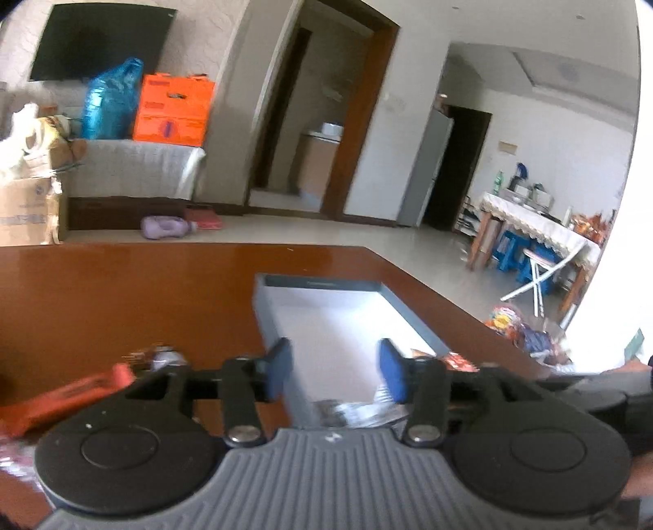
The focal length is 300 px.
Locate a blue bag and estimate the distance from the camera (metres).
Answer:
(110,100), 1.087 metres

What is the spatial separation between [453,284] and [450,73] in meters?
4.12

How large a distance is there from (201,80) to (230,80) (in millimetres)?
550

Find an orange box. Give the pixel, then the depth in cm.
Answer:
(173, 110), 130.3 cm

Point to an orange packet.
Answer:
(61, 401)

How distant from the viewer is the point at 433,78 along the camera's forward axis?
9.041 ft

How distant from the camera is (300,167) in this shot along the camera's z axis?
139.22 inches

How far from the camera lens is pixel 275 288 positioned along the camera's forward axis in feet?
1.23

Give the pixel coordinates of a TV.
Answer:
(100, 42)

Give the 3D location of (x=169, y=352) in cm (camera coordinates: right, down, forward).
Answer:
(-14.5, 7.3, 23.3)

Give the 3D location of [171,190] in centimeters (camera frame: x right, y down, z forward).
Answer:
(-92.8, -46.4, 152.1)

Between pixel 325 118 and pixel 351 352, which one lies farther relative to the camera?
pixel 325 118

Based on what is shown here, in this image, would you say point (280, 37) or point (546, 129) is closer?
point (280, 37)

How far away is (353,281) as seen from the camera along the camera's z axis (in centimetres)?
40.9

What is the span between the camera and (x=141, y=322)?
0.27 meters

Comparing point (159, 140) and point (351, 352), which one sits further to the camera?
point (159, 140)

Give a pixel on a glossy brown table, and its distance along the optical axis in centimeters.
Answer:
(122, 294), 29.1 centimeters

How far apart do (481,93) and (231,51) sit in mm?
4140

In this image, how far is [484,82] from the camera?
146.42 inches

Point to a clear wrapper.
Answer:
(356, 411)

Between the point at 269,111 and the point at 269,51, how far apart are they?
0.48 meters

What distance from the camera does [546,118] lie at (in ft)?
10.38

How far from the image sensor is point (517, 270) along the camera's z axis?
10.793 feet
